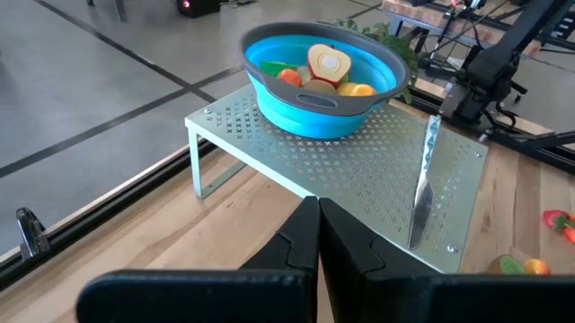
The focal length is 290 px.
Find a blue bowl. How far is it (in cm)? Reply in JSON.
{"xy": [344, 113], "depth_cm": 24.9}
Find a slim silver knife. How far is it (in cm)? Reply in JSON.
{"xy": [424, 191], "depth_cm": 30.2}
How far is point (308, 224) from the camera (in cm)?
8.1
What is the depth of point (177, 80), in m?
2.281
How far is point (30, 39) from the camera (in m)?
2.430
